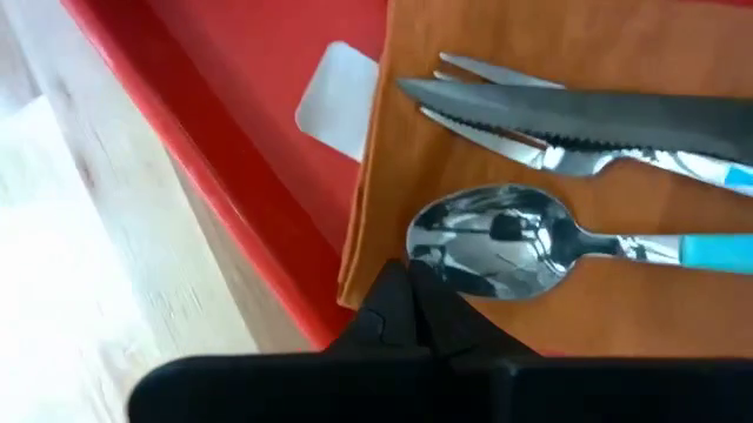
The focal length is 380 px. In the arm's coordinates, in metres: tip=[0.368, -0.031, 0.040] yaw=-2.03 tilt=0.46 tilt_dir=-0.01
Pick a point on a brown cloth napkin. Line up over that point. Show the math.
Brown cloth napkin: pixel (626, 309)
Spot straight below the gripper: (425, 272)
Error right in the image ≈ 0.067 m
Error up in the image ≈ -0.012 m
Image right, in the arm's axes = (cos(yaw), sin(yaw)) = (cos(-2.03), sin(-2.03)) = (-0.443, -0.896)
Image up, in the arm's axes = (-sin(yaw), cos(yaw)) = (0.896, -0.443)
Move = error right · image right + error up · image up = 0.067 · (-0.443, -0.896) + (-0.012) · (0.896, -0.443) = (-0.040, -0.055) m
Target = tip + move = (0.368, -0.031) + (-0.040, -0.055) = (0.328, -0.086) m
Length of the move = √((-0.040)² + (-0.055)²) = 0.068 m
Lined up already (within 0.02 m)? 0.068 ≥ 0.02, so no
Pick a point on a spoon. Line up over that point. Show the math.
Spoon: pixel (500, 240)
Spot straight below the gripper: (425, 272)
Error right in the image ≈ 0.026 m
Error up in the image ≈ 0.012 m
Image right, in the arm's axes = (cos(yaw), sin(yaw)) = (cos(-2.03), sin(-2.03)) = (-0.443, -0.896)
Image up, in the arm's axes = (-sin(yaw), cos(yaw)) = (0.896, -0.443)
Move = error right · image right + error up · image up = 0.026 · (-0.443, -0.896) + 0.012 · (0.896, -0.443) = (-0.001, -0.029) m
Target = tip + move = (0.368, -0.031) + (-0.001, -0.029) = (0.367, -0.060) m
Length of the move = √((-0.001)² + (-0.029)²) = 0.029 m
Lined up already (within 0.02 m)? 0.029 ≥ 0.02, so no
